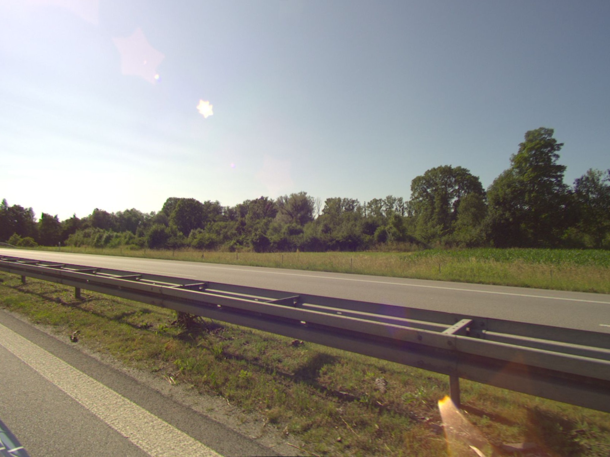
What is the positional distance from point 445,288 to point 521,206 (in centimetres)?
4572

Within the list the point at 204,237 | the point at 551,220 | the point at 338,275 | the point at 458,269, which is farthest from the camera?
the point at 204,237

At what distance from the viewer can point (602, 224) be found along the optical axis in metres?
47.9

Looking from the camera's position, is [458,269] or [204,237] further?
[204,237]

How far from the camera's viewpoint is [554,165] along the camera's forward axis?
5246 cm

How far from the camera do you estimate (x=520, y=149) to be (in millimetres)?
54847

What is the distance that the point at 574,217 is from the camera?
48.8 metres

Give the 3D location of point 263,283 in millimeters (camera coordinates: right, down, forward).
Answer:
(-1419, 1792, 12723)

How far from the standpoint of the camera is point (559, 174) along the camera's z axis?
5038cm

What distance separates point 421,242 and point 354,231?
991cm

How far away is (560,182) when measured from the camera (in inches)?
2010

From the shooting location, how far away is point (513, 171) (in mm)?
54576

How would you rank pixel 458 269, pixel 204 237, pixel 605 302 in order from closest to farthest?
pixel 605 302
pixel 458 269
pixel 204 237

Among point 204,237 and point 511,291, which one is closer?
point 511,291

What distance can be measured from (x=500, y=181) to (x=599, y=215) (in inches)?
476

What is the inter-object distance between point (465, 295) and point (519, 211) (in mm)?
48497

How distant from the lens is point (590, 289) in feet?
40.5

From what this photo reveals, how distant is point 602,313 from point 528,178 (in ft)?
160

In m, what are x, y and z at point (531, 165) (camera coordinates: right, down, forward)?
(29.04, -7.87, 50.49)

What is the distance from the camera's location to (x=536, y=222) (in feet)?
174

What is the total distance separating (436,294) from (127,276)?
35.9 feet

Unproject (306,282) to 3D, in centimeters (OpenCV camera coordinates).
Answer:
(3, 181, 1305)

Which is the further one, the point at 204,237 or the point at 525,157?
the point at 204,237
